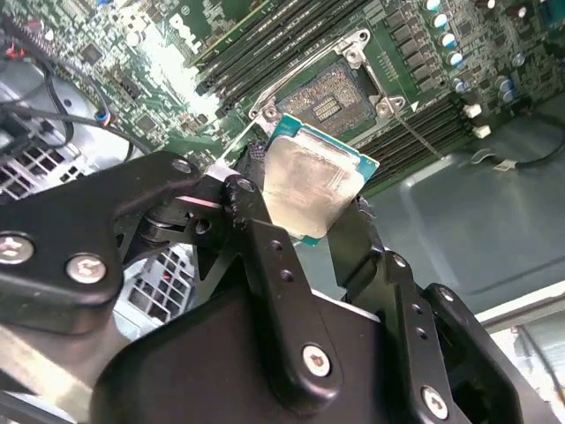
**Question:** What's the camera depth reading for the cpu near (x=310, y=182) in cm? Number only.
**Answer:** 14.5

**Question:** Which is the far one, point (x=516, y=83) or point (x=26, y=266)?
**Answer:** point (x=516, y=83)

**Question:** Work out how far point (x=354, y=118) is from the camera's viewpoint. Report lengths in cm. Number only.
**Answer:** 26.7

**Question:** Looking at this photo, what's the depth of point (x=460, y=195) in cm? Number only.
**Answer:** 25.6

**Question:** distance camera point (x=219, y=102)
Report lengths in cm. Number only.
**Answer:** 26.0

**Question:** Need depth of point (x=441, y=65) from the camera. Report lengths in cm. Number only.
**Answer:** 24.7

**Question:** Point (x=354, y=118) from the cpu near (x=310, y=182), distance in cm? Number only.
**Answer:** 14.2

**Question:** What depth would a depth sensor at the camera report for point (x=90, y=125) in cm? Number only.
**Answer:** 26.4

